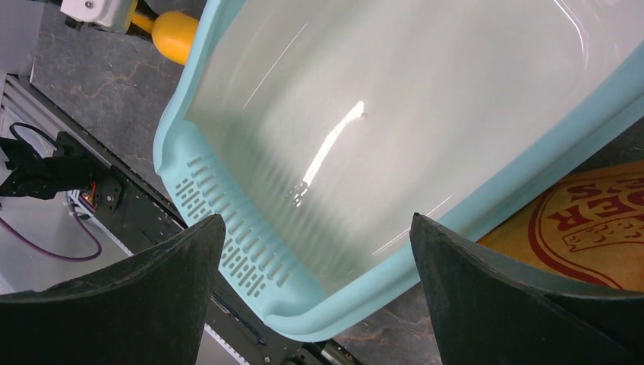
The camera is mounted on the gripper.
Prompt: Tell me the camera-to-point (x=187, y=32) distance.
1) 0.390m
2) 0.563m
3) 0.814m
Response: 1

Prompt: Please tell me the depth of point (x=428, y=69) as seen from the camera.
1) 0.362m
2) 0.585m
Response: 1

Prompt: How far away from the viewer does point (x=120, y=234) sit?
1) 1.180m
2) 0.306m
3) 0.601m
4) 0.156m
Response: 3

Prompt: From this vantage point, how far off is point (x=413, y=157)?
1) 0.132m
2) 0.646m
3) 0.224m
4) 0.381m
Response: 4

